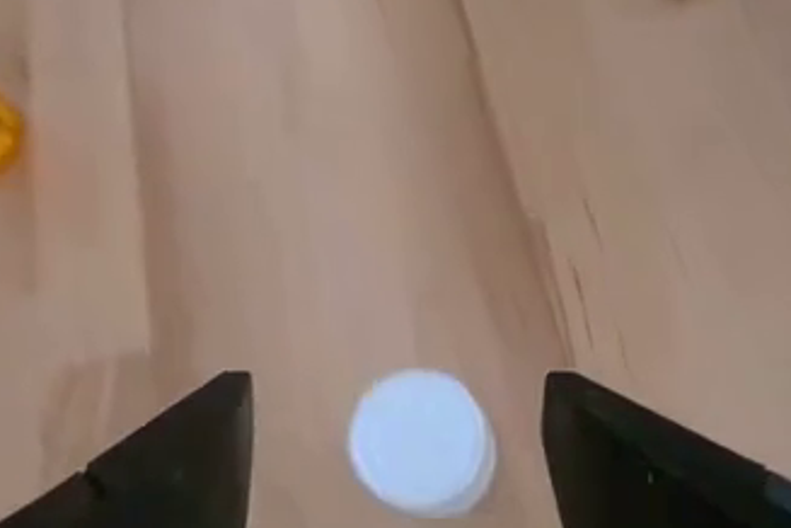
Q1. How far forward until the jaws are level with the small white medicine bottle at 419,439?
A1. about 2.4 in

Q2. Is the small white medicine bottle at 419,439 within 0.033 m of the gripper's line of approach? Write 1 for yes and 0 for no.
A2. 0

